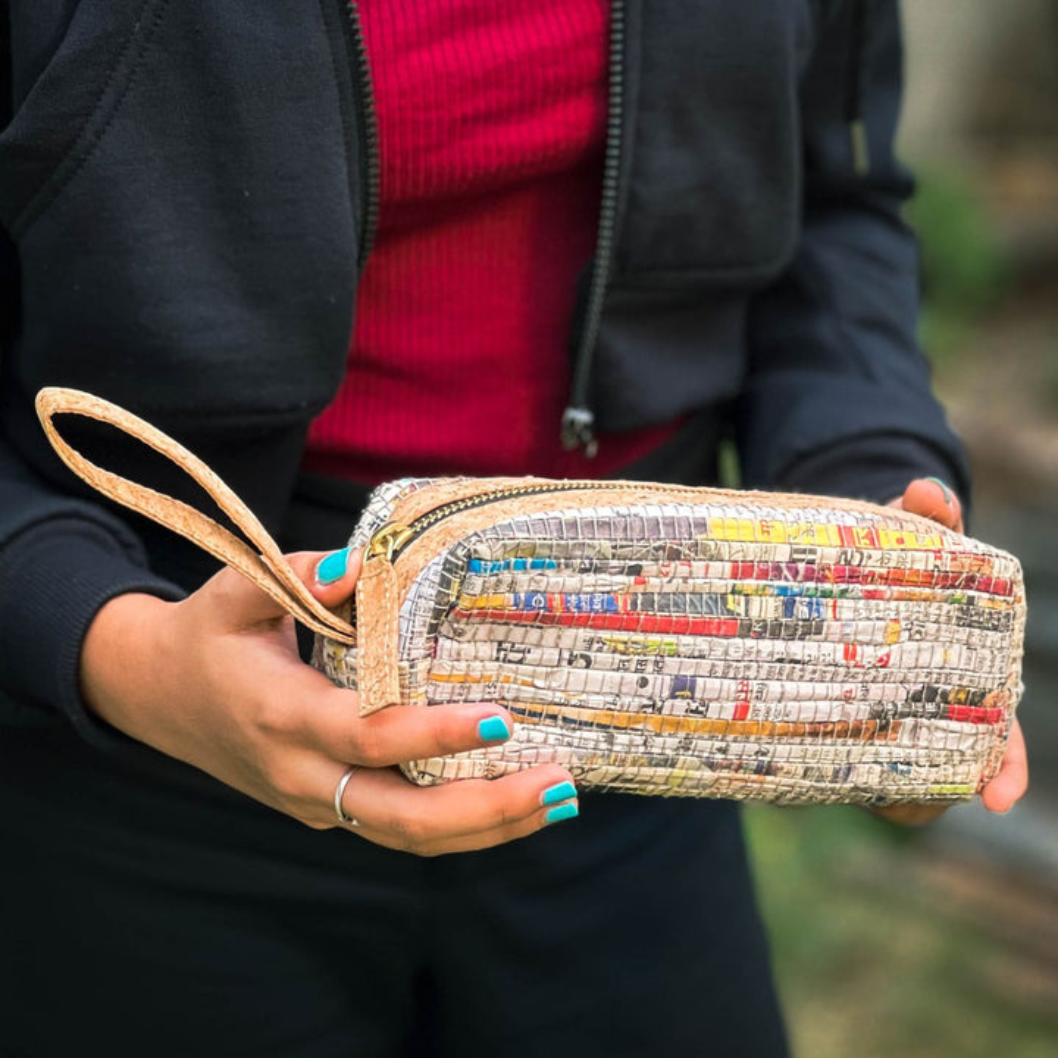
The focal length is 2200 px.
[request] What's the distance from my viewpoint to the pouch zipper at [416, 528]? A rough figure will do. Reply in plain English.
[reply] It's about 0.73 m away.
[request] What's the z-distance of the beige strap from the camera? A rough figure will do. Reply in plain English.
[reply] Looks like 0.73 m.
